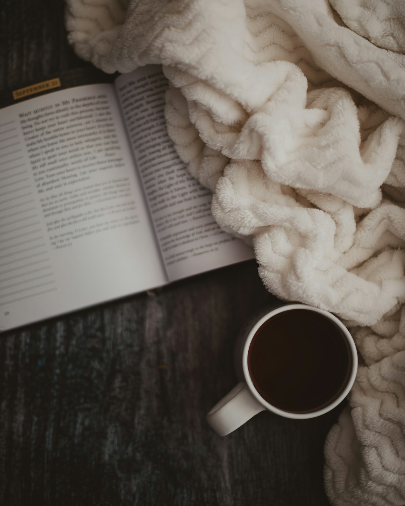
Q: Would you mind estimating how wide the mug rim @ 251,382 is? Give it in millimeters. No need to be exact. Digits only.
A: 84
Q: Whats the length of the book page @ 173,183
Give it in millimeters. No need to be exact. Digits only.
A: 180
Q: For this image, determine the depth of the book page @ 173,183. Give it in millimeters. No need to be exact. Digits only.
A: 400
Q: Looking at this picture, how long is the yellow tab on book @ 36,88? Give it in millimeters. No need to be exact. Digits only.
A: 42
